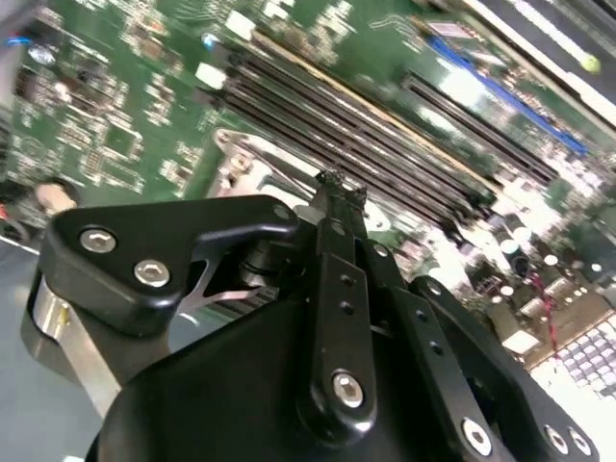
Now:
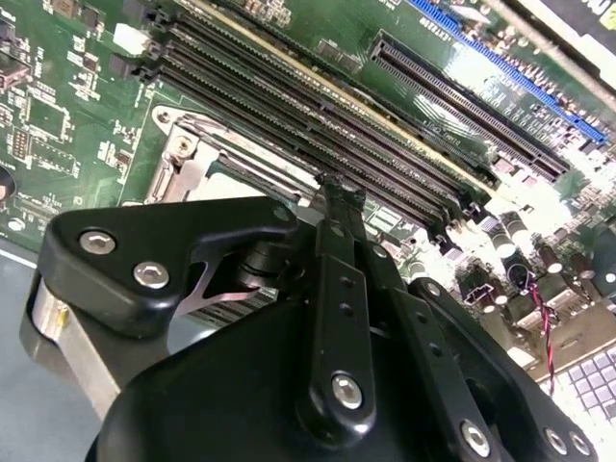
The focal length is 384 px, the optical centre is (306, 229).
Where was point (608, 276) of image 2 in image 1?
[594, 266]
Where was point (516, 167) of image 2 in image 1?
[515, 175]
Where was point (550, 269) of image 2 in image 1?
[546, 261]
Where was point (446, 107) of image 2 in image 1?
[459, 127]
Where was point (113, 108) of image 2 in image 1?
[180, 132]
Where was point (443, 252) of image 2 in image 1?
[459, 248]
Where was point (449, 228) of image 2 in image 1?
[463, 227]
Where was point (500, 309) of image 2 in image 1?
[505, 299]
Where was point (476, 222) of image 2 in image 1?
[486, 221]
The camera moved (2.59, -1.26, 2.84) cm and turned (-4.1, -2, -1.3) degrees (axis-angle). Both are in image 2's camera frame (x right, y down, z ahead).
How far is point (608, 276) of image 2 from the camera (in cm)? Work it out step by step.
In image 1: (594, 266)
Lens distortion: small
With the camera's turn undone = (594, 266) rotated by (4.1, 2, 1.3) degrees = (613, 246)
Shift in y = 246 - 276 = -30 px
Pixels from centre = 246 - 229 = 17 px
Depth = (focal length * move down - pixels from centre * move ahead) / shift = (384 * (-1.26) - 17 * 2.84) / (-30) = (-483.84 - 48.28) / (-30) = -532.12 / (-30) = 17.7 cm
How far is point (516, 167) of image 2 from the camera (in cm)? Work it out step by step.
In image 1: (515, 175)
Lens distortion: small
With the camera's turn undone = (515, 175) rotated by (4.1, 2, 1.3) degrees = (537, 150)
Shift in x = 537 - 516 = 21 px
Pixels from centre = 537 - 306 = 231 px
Depth = (focal length * move right - pixels from centre * move ahead) / shift = (384 * 2.59 - 231 * 2.84) / 21 = (994.56 - 656.04) / 21 = 338.52 / 21 = 16.1 cm
